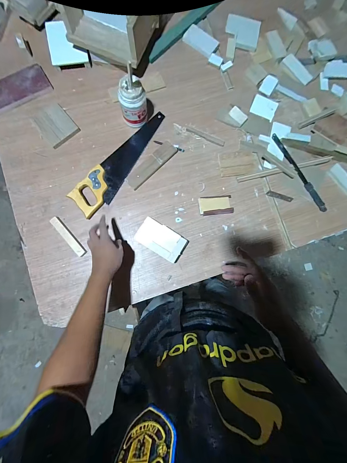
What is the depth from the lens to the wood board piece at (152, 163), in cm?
66.9
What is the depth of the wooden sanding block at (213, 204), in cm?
67.2
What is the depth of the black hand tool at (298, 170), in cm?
70.9
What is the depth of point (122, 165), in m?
0.64
